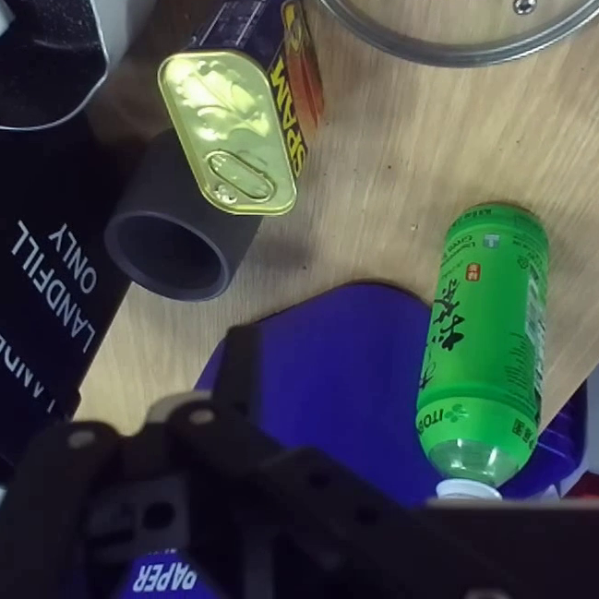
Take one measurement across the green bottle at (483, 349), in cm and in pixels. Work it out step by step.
Actual span ≈ 6.1 cm
Endpoints: (426, 347), (543, 353)
Span in pixels = √((543 − 426)² + (353 − 347)²) = 117 px
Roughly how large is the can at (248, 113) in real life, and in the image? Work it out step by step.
Actual span ≈ 10.8 cm
Endpoints: (220, 3), (274, 214)
Span in pixels = √((274 − 220)² + (214 − 3)²) = 218 px
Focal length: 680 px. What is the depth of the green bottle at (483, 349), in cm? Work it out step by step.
Depth = focal length × actual span / span in pixels = 680 × 6.1 / 117 = 35.5 cm
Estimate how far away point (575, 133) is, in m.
0.369
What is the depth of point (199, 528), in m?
0.117
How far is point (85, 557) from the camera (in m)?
0.088
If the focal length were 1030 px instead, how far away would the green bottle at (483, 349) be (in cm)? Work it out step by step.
Depth = focal length × actual span / span in pixels = 1030 × 6.1 / 117 = 53.7 cm
